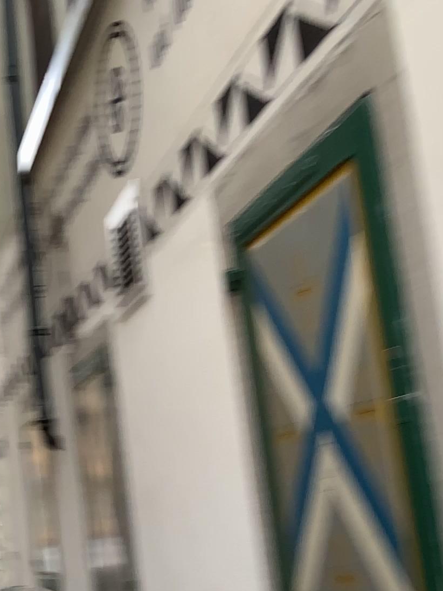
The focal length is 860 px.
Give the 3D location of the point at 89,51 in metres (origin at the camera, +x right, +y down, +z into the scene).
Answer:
(-0.71, -1.30, 4.70)

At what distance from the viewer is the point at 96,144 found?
4692 millimetres

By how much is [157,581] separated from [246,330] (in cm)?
175

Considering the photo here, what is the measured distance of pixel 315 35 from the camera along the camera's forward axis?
2.37 m

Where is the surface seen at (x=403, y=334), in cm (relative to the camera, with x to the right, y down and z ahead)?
(42, 9, 201)

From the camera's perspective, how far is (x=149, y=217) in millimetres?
3880

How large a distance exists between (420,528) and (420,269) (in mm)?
598

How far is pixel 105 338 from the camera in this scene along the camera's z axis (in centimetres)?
479

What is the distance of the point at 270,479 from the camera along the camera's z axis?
2.81 metres

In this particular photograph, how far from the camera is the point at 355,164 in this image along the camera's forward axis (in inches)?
85.6

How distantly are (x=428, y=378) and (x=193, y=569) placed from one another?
1.96 m

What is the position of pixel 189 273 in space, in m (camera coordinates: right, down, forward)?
(-0.12, -0.08, 3.35)

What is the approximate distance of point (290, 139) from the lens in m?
2.51

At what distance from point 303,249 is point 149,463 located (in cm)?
195

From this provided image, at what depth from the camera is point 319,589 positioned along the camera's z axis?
2430 millimetres

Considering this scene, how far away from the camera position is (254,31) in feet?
8.90
